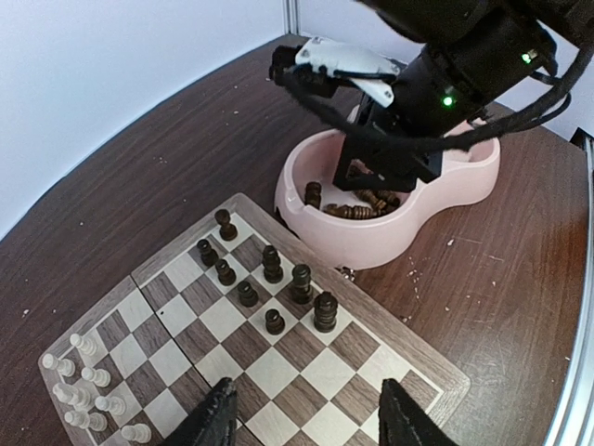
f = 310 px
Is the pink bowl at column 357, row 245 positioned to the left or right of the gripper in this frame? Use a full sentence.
The pink bowl lies to the gripper's right.
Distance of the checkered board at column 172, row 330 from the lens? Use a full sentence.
The checkered board sits 23.9cm from the camera.
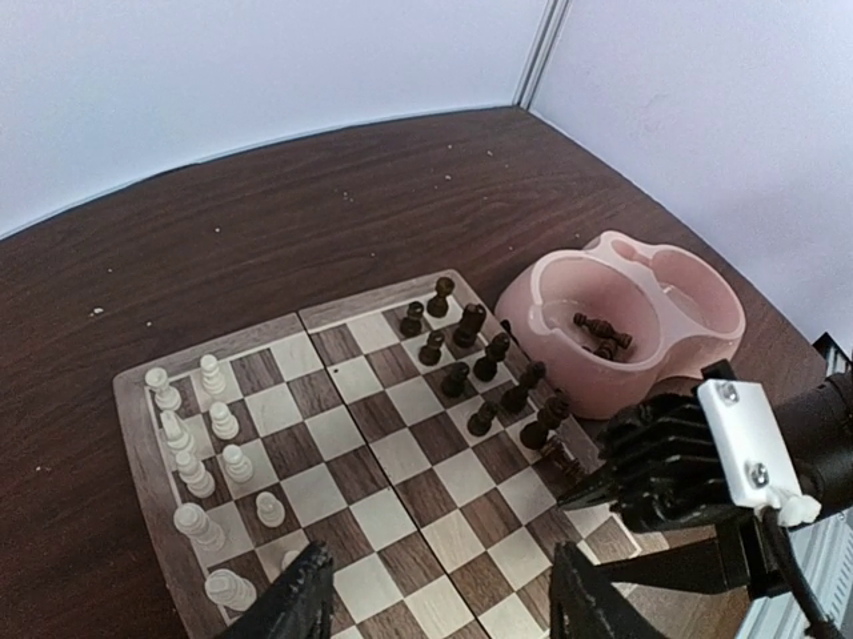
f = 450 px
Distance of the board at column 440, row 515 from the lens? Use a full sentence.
The board sits 24.9cm from the camera.
